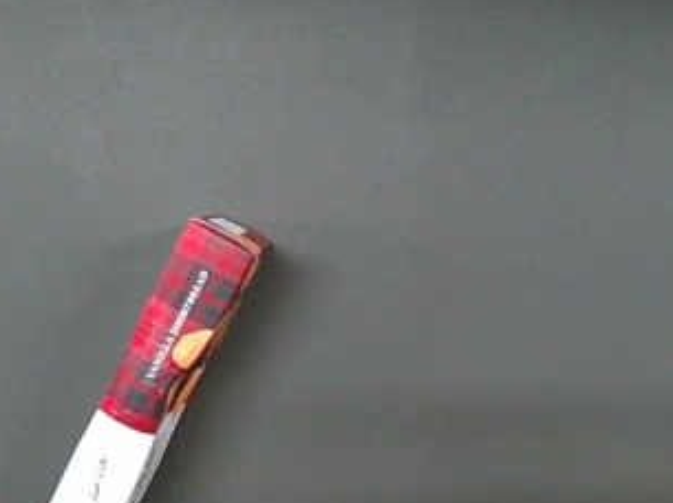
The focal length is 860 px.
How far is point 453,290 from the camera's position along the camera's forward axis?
0.56 meters

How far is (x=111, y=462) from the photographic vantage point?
46.6 cm

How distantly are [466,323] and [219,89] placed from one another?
0.21 meters

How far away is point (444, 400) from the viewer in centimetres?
55.9

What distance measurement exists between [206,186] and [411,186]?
12.9 centimetres

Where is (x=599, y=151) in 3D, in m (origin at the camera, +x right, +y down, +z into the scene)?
(0.165, -0.062, 0.553)

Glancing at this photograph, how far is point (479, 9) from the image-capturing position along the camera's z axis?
545 mm

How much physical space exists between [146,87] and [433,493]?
12.64 inches

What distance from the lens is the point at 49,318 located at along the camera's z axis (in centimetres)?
54.7

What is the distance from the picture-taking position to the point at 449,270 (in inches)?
21.81

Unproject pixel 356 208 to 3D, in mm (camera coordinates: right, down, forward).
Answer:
(12, -26, 550)

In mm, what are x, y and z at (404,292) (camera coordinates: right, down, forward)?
(44, 27, 554)

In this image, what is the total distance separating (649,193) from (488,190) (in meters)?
0.10

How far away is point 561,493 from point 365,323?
177 mm

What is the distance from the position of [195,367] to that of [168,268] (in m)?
0.06

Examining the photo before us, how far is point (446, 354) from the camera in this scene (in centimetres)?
55.8

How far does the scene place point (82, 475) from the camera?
18.80 inches

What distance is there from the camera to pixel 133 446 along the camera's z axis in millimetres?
470
